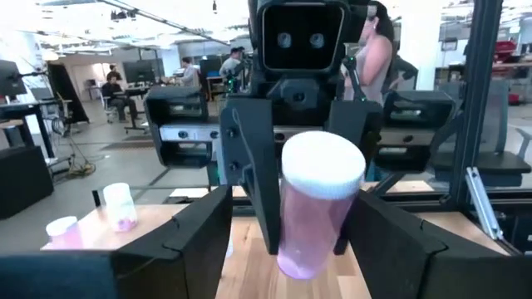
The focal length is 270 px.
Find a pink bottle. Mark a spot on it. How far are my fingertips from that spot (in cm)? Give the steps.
Where the fingertips would meet: at (292, 198), depth ≈ 11.0 cm
Pink bottle: at (324, 162), depth ≈ 8.7 cm
Forward = object depth - fingertip depth = 8.7 - 11.0 = -2.3 cm
Right of the fingertips ≈ 0.8 cm
Down from the fingertips ≈ -1.6 cm
Distance = sqrt(forward^2 + right^2 + down^2) = sqrt((-2.3)^2 + 0.8^2 + (-1.6)^2) = 2.9 cm
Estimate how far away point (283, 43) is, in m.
0.158
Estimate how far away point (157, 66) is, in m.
4.895
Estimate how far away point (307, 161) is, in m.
0.087
